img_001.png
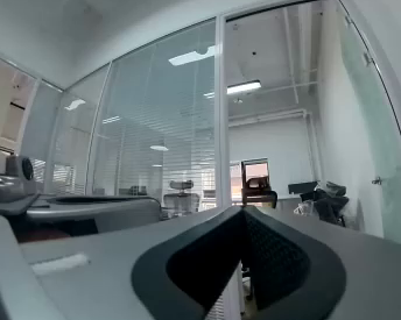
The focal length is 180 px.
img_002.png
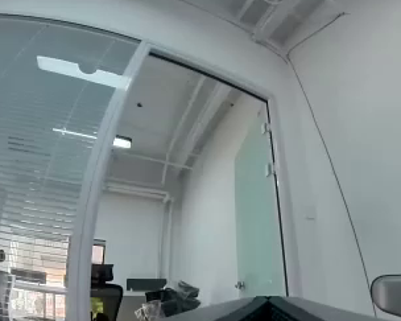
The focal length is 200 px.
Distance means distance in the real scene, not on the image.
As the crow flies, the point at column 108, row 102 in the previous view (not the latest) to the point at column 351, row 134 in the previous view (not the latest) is two hundred eighty-eight centimetres.
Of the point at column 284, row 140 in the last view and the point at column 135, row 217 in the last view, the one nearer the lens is the point at column 284, row 140 in the last view.
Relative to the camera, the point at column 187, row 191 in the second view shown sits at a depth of four hundred fifteen centimetres.
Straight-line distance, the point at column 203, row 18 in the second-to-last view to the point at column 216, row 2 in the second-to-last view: twenty centimetres.
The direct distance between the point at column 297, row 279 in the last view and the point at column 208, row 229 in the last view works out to one hundred ninety-six centimetres.
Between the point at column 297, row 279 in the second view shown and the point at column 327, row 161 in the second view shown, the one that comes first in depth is the point at column 297, row 279 in the second view shown.
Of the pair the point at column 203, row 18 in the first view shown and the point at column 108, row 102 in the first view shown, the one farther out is the point at column 108, row 102 in the first view shown.
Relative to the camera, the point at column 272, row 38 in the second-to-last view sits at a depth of two hundred forty-seven centimetres.
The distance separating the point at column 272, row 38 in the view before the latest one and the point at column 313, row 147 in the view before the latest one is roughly two hundred eighty-four centimetres.
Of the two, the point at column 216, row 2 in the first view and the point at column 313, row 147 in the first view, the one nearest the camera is the point at column 216, row 2 in the first view.
